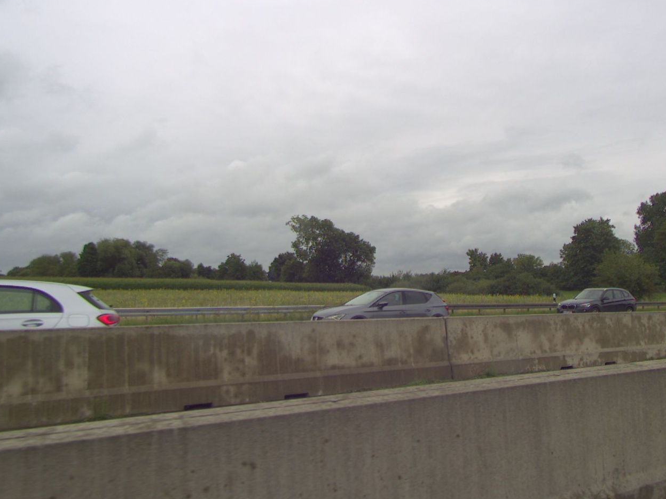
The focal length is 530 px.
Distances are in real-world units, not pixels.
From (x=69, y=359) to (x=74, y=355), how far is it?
0.20 feet

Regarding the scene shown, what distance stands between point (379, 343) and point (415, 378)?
69 cm

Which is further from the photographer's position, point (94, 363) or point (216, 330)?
point (216, 330)

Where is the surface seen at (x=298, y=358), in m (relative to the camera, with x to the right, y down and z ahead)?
(-0.42, 1.28, 6.42)

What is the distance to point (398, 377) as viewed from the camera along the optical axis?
22.7 ft

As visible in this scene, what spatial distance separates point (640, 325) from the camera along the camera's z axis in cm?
971

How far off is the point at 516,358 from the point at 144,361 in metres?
5.42

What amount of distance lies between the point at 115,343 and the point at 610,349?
8120 mm

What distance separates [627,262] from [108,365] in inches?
3265

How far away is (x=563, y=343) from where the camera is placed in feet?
28.3

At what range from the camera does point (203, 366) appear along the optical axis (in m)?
5.86

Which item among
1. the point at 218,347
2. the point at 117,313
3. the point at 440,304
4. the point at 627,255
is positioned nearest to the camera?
the point at 218,347

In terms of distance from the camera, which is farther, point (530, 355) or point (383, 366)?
point (530, 355)

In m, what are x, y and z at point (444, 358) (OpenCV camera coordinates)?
(1.61, 1.52, 7.50)

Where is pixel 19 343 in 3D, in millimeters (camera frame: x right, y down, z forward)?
(-2973, 864, 5116)

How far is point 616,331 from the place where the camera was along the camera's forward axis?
9.37 metres

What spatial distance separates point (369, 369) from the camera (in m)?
6.81

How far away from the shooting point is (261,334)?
6.27 meters

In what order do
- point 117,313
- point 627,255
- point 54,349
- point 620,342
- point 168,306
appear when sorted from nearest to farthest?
point 54,349 < point 117,313 < point 168,306 < point 620,342 < point 627,255

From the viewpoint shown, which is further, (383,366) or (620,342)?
(620,342)

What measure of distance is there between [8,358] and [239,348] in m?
2.22

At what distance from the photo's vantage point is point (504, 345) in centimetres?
803

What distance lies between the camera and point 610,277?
2963 inches
